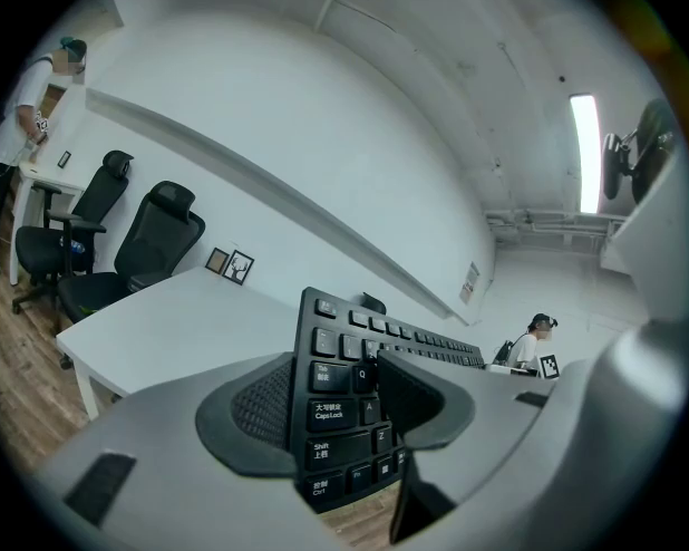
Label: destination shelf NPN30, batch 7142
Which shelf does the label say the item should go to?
The label says it should go to shelf NPN30.

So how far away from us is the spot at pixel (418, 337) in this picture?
13.1 centimetres.

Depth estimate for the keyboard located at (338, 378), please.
8.6 centimetres.

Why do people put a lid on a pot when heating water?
A lid keeps the heat in, so the water boils faster.

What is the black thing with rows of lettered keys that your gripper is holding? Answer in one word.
Keyboard

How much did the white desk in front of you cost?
I can't tell from the photo.

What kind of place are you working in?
I'm in a white-walled room that looks like an office, with white desks and a wood-look floor.

